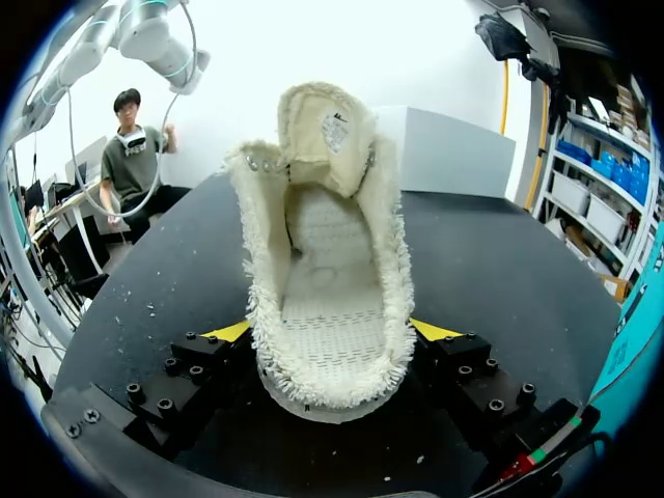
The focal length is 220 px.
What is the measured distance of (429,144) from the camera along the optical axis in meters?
0.304

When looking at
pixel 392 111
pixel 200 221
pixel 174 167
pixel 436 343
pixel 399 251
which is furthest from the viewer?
pixel 174 167

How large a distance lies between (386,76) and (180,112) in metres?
1.490

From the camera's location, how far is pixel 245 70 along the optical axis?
3.389 feet

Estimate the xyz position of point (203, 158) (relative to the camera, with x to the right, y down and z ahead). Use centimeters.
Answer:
(-95.7, -65.2, 133.9)

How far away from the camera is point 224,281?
0.155m

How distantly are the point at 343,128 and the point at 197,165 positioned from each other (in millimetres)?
1674

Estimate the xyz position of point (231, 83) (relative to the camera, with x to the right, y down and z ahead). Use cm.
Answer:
(-68.3, -110.3, 107.2)

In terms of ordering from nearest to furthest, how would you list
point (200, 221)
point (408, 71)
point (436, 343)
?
point (436, 343) → point (200, 221) → point (408, 71)

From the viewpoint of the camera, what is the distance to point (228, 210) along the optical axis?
26.6 centimetres

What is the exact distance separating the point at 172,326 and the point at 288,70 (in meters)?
1.572

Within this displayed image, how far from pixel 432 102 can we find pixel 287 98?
5.246 ft

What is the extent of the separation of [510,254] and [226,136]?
1.649m

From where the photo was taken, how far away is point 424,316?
133 mm

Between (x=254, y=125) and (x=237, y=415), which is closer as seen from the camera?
(x=237, y=415)

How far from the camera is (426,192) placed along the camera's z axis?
34.9 centimetres

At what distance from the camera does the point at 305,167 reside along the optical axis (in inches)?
6.81

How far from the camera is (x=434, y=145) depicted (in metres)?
0.305

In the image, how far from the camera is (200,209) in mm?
273

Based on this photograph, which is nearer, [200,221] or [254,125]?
[200,221]

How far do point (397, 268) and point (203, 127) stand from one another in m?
1.698

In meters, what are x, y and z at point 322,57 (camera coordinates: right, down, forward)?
(-0.067, -1.255, 1.062)

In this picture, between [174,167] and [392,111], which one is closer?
[392,111]
